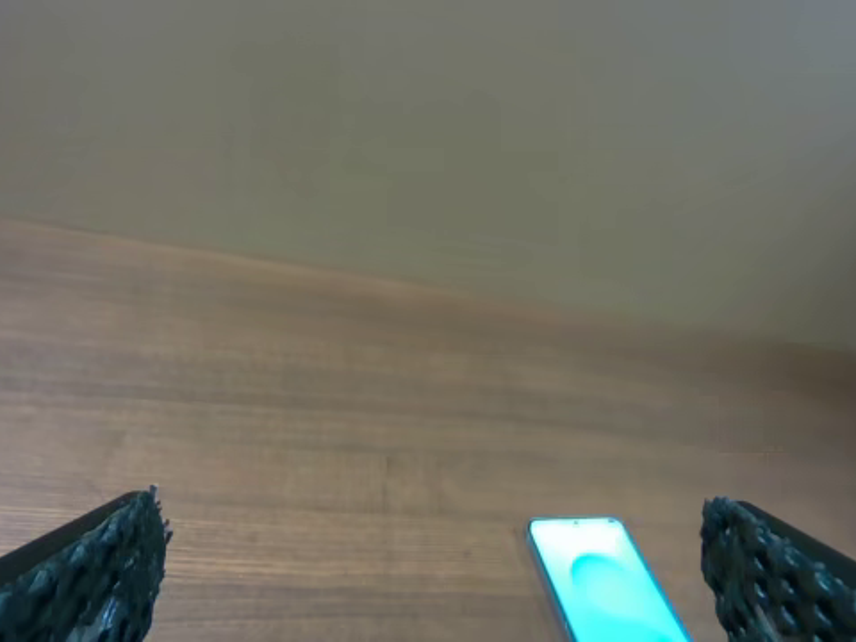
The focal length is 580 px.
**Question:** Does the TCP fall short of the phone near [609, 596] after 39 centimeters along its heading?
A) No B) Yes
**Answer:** A

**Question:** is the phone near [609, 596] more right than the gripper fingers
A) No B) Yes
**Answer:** B

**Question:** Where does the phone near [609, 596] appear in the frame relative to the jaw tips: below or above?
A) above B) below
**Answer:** B

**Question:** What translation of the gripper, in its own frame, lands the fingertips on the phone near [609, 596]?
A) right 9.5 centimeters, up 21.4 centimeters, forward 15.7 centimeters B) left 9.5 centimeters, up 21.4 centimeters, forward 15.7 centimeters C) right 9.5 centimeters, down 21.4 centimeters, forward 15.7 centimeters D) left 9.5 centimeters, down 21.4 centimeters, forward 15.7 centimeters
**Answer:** C

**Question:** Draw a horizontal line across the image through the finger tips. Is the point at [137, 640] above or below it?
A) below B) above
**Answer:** A

